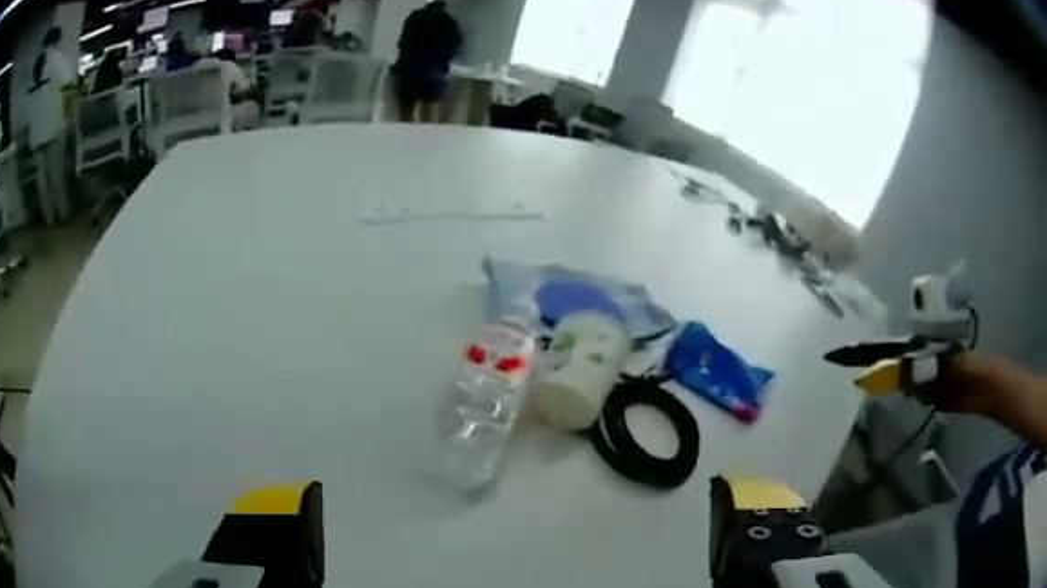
### To move the small blue packet at pixel (698, 362) toward the middle of the image, do I slide it left or right?
left

### Would you be wrong to say the small blue packet at pixel (698, 362) is in neither the centre nor the right of the picture?
yes

